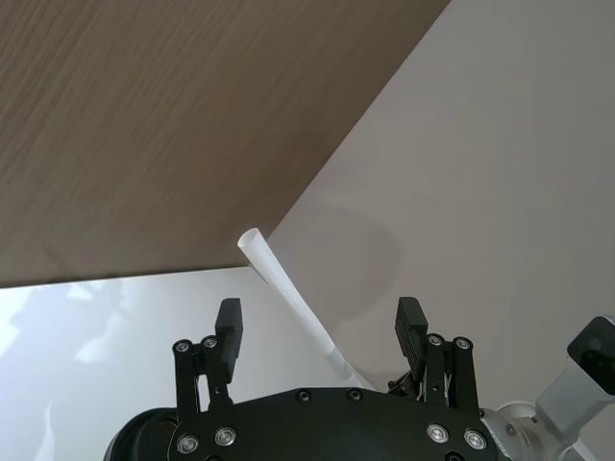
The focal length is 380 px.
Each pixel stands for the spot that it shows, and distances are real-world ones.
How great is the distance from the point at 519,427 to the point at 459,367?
206 mm

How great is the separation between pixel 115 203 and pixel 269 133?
0.232 meters

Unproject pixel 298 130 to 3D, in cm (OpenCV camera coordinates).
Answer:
(-1.3, -16.2, 59.8)

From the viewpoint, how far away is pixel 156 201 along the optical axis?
464 mm

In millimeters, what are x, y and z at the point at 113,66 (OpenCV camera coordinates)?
(-156, -134, 303)

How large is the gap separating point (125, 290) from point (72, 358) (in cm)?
14.8

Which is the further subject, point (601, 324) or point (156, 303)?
point (156, 303)

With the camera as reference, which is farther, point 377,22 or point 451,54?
point 451,54

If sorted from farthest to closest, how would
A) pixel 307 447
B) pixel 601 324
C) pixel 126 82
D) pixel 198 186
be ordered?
1. pixel 198 186
2. pixel 126 82
3. pixel 601 324
4. pixel 307 447

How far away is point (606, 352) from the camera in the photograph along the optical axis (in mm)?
253

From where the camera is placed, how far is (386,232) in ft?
2.384

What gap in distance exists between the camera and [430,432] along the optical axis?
113 millimetres

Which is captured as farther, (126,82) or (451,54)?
(451,54)

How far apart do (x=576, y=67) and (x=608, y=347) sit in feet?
1.698

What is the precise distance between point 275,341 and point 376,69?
0.505 meters

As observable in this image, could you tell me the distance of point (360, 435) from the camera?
11.2 centimetres

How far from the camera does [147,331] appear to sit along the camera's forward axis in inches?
18.53

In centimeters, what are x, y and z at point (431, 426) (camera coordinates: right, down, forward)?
(3.8, 5.9, 11.5)

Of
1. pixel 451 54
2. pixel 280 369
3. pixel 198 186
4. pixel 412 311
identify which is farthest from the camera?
pixel 451 54

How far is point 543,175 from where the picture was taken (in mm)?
610

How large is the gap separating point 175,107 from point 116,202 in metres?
0.125

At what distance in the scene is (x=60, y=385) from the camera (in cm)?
33.4

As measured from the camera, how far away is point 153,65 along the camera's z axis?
32.9 centimetres
